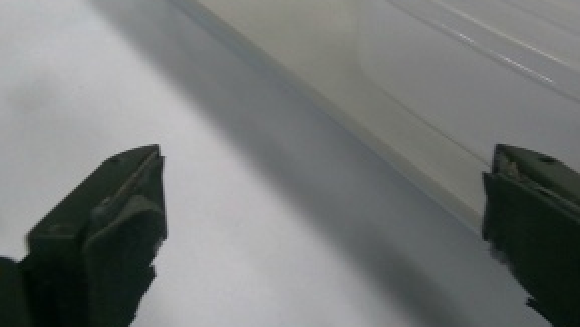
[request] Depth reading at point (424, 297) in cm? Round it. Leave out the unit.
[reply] 16
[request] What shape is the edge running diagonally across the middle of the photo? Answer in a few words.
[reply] A straight line
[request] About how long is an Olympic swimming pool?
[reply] An Olympic swimming pool is 50 metres long.
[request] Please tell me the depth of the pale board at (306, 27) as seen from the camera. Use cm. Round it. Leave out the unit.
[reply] 22
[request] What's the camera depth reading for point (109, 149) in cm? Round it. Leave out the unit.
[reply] 21
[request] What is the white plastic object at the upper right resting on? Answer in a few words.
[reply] A pale, flat board
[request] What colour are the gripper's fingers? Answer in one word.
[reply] Black
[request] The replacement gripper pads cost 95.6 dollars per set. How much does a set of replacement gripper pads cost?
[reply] A set of replacement gripper pads costs 95.6 dollars.
